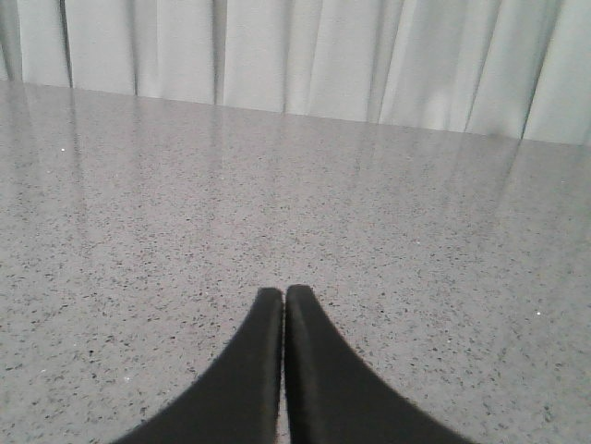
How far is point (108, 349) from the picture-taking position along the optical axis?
0.242m

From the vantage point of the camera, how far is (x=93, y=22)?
702 millimetres

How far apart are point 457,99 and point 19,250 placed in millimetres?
640

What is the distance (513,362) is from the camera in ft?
0.856

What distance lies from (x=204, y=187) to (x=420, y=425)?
0.396 m

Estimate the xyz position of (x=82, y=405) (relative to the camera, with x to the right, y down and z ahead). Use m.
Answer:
(-0.092, 0.094, 0.210)

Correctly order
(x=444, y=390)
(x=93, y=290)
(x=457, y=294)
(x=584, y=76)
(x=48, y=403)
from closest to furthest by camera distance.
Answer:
1. (x=48, y=403)
2. (x=444, y=390)
3. (x=93, y=290)
4. (x=457, y=294)
5. (x=584, y=76)

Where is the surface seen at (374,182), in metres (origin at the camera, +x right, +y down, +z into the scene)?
(0.098, -0.020, 0.496)

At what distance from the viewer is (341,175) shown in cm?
50.8

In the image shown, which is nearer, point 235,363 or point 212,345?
point 235,363

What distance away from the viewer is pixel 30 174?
435mm

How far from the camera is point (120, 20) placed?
0.699 metres

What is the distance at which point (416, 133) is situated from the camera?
69.3cm

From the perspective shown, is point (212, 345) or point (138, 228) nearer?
point (212, 345)

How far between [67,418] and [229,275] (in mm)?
131

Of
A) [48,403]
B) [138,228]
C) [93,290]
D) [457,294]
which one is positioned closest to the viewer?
[48,403]

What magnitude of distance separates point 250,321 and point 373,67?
66.8 centimetres

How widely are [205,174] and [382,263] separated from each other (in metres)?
0.216

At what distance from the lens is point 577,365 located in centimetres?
26.2

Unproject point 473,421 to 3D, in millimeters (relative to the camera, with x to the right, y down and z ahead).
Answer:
(92, 107, 222)

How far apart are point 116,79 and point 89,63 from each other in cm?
4.7

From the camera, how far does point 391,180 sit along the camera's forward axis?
50.6 cm

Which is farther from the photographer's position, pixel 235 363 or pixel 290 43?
pixel 290 43
